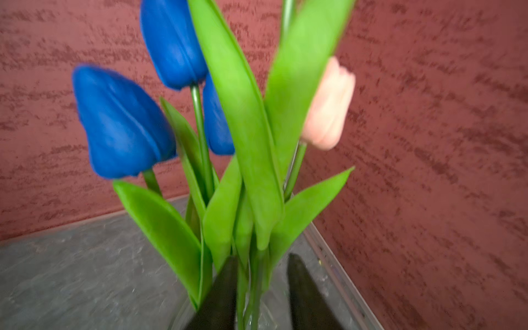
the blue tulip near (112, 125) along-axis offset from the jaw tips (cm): 0.7
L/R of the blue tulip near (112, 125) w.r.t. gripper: left
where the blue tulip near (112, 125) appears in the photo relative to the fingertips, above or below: above
